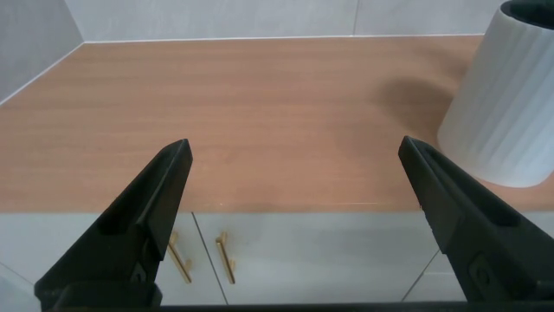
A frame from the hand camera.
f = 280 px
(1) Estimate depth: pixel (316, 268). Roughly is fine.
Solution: It's about 51 centimetres away.
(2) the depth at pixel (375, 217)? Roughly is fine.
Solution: The camera is 37 centimetres from pixel (375, 217).
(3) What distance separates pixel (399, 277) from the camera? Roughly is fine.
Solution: It's about 55 centimetres away.
